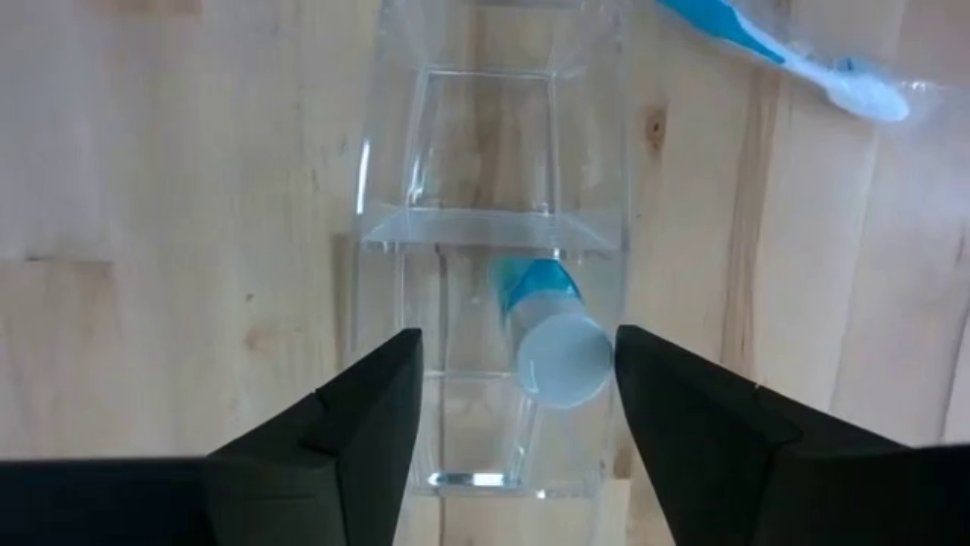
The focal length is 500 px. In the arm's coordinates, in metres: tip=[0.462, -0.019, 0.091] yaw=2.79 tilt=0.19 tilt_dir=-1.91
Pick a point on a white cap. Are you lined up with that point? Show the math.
White cap: pixel (564, 361)
Going straight down, the gripper lands at: (530, 352)
Gap right in the image: about 0.008 m
Gap up in the image: about -0.001 m
Image right, in the arm's axes = (cos(yaw), sin(yaw)) = (cos(2.79), sin(2.79)) = (-0.939, 0.344)
Image up, in the arm's axes = (-sin(yaw), cos(yaw)) = (-0.344, -0.939)
Move = gap right * image right + gap up * image up = 0.008 * (-0.939, 0.344) + (-0.001) * (-0.344, -0.939) = (-0.007, 0.004) m
Target = tip + move = (0.462, -0.019) + (-0.007, 0.004) = (0.455, -0.015) m
Distance to move = sqrt((-0.007)^2 + 0.004^2) = 0.008 m
Lined up (within 0.02 m)? 0.008 < 0.02, so yes
